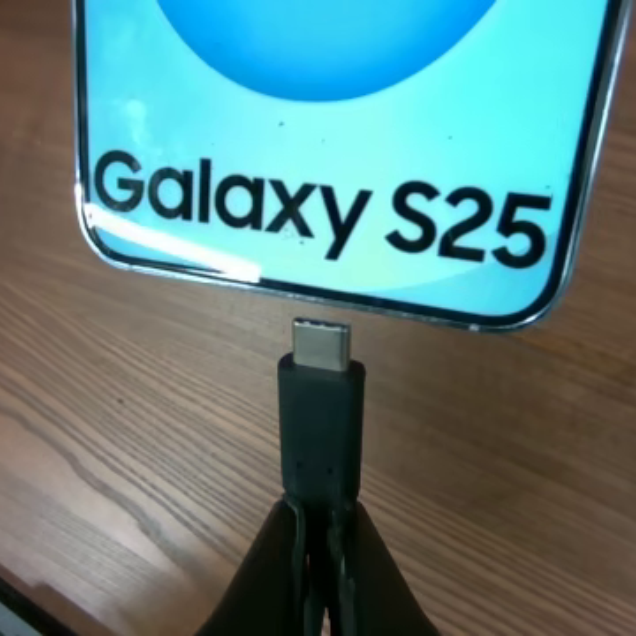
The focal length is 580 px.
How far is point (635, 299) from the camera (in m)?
0.369
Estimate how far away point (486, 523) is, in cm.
37.7
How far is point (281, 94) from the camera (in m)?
0.074
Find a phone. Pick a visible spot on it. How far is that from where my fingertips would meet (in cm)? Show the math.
Where the fingertips would meet: at (318, 527), depth ≈ 9.5 cm
Phone: at (338, 147), depth ≈ 7.3 cm
Ahead = object depth − fingertip depth = 7.3 − 9.5 = -2.2 cm
Right of the fingertips ≈ 0.3 cm
Down from the fingertips ≈ -5.6 cm
Distance = √(ahead² + right² + down²) = √((-2.2)² + 0.3² + (-5.6)²) = 6.0 cm
